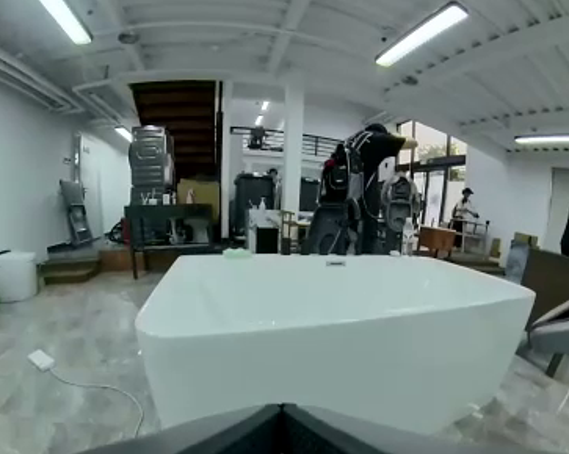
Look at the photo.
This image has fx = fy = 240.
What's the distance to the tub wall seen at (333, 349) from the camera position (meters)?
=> 0.42
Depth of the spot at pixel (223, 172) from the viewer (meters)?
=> 3.32
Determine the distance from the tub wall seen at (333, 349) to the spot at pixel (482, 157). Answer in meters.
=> 7.03
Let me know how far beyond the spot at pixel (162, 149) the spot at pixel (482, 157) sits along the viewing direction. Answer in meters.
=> 2.04
